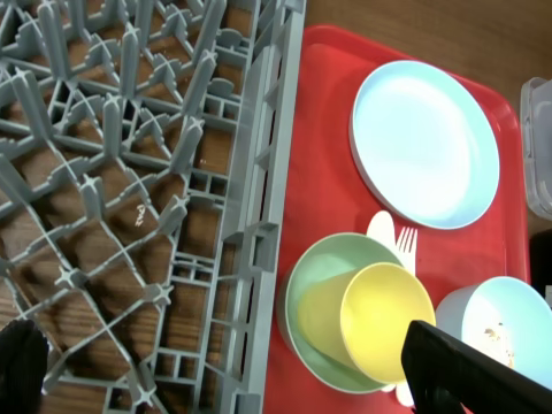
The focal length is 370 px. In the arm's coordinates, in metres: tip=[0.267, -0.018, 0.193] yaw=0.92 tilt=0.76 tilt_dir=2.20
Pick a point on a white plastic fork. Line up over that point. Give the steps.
White plastic fork: at (406, 243)
Spot straight below the gripper: (151, 316)
Gap right in the image: about 0.241 m
Gap up in the image: about 0.070 m
Image right, in the arm's axes = (cos(yaw), sin(yaw)) = (cos(0.92), sin(0.92)) = (0.606, 0.796)
Image up, in the arm's axes = (-sin(yaw), cos(yaw)) = (-0.796, 0.606)
Move = gap right * image right + gap up * image up = 0.241 * (0.606, 0.796) + 0.070 * (-0.796, 0.606) = (0.090, 0.234) m
Target = tip + move = (0.267, -0.018) + (0.090, 0.234) = (0.357, 0.216) m
Distance to move = sqrt(0.090^2 + 0.234^2) = 0.251 m
Lined up before moving (within 0.02 m)? 0.251 >= 0.02, so no
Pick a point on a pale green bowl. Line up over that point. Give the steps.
Pale green bowl: at (345, 252)
Spot straight below the gripper: (151, 316)
Gap right in the image: about 0.154 m
Gap up in the image: about 0.053 m
Image right, in the arm's axes = (cos(yaw), sin(yaw)) = (cos(0.92), sin(0.92)) = (0.606, 0.796)
Image up, in the arm's axes = (-sin(yaw), cos(yaw)) = (-0.796, 0.606)
Move = gap right * image right + gap up * image up = 0.154 * (0.606, 0.796) + 0.053 * (-0.796, 0.606) = (0.051, 0.155) m
Target = tip + move = (0.267, -0.018) + (0.051, 0.155) = (0.318, 0.137) m
Distance to move = sqrt(0.051^2 + 0.155^2) = 0.163 m
Lined up before moving (within 0.02 m)? 0.163 >= 0.02, so no
